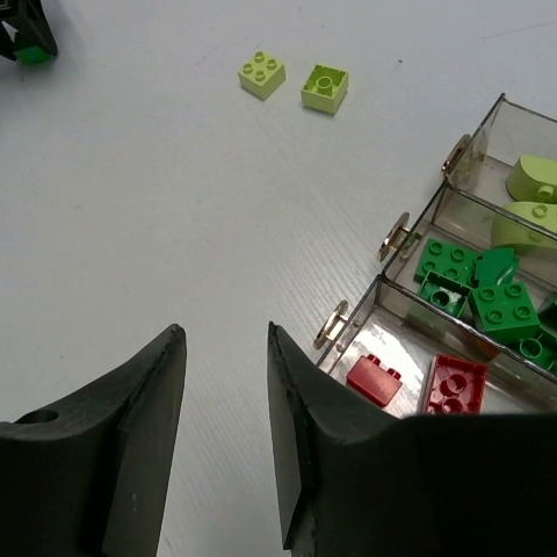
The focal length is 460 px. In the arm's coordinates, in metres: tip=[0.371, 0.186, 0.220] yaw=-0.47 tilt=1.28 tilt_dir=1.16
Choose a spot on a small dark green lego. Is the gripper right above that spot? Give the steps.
Small dark green lego: at (445, 293)
Spot straight below the gripper: (286, 409)
Offset right in the image ≈ 0.115 m
Offset up in the image ≈ 0.073 m
Image right, in the arm's axes = (cos(yaw), sin(yaw)) = (cos(-0.47), sin(-0.47)) = (0.892, -0.453)
Image up, in the arm's axes = (-sin(yaw), cos(yaw)) = (0.453, 0.892)
Move = offset right × image right + offset up × image up = 0.115 × (0.892, -0.453) + 0.073 × (0.453, 0.892) = (0.136, 0.013) m
Goal = tip + move = (0.371, 0.186) + (0.136, 0.013) = (0.507, 0.199) m
Distance to move = √(0.136² + 0.013²) = 0.137 m
Lined up (within 0.02 m)? 0.137 ≥ 0.02, so no
